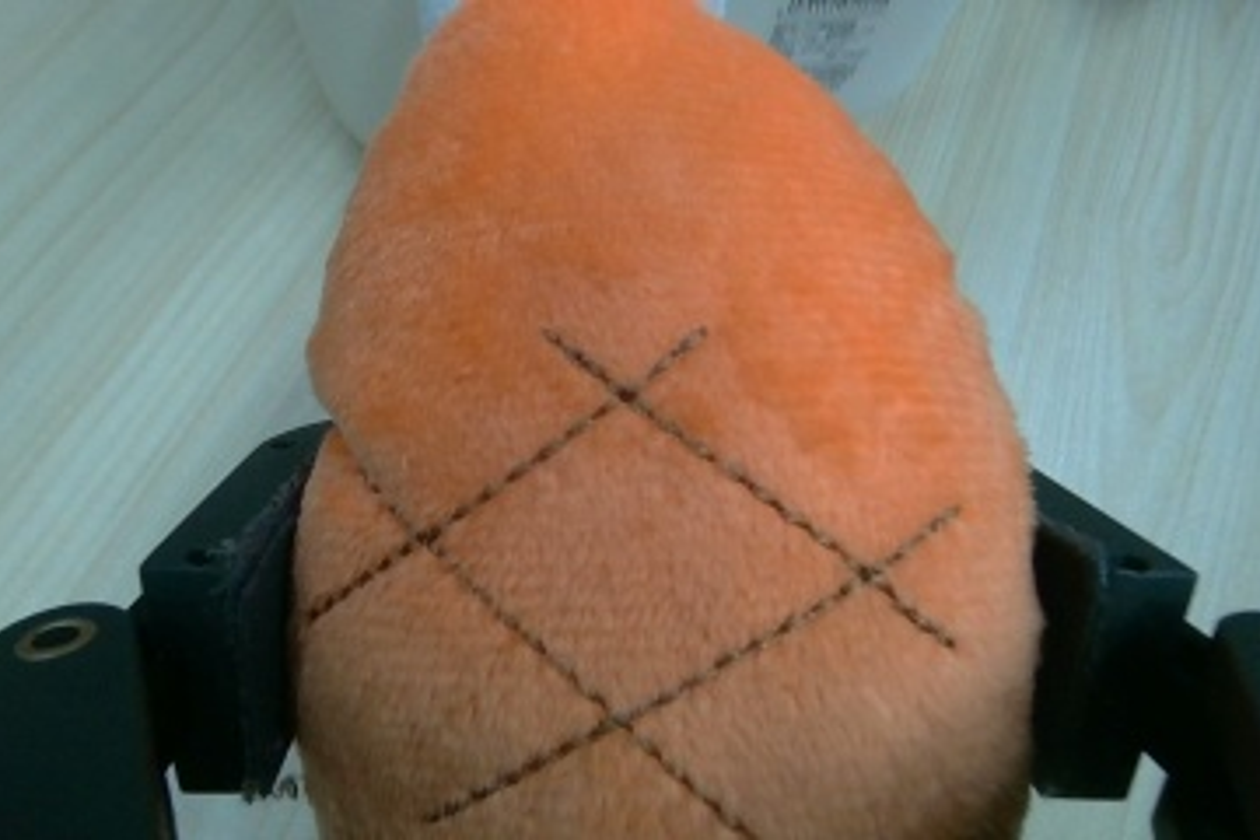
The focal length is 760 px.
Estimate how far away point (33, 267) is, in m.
0.207
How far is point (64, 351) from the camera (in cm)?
19.8
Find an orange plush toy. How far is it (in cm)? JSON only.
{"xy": [670, 621], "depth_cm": 5.9}
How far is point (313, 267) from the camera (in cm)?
20.9
